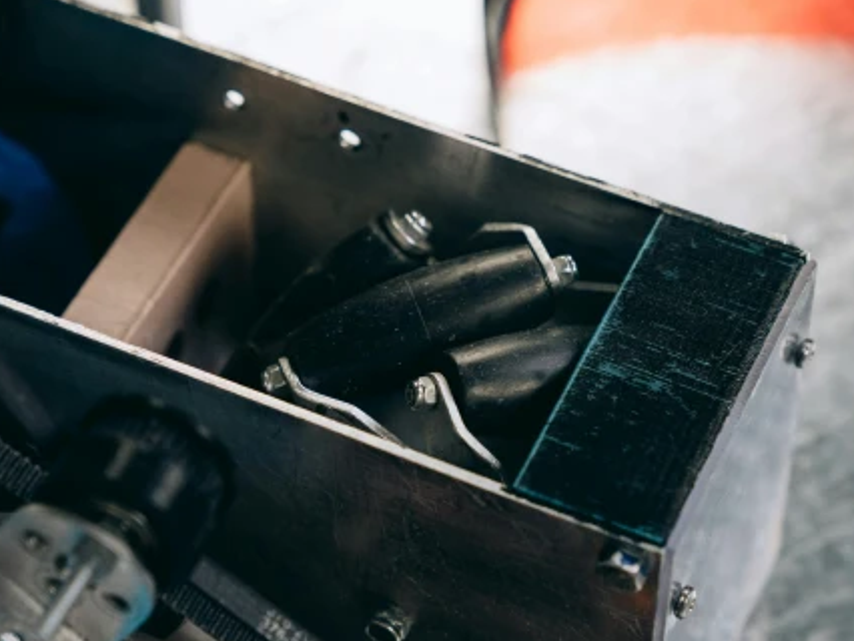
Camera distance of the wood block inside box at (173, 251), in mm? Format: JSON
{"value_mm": 474}
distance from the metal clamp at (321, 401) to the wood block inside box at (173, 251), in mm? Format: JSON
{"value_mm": 52}
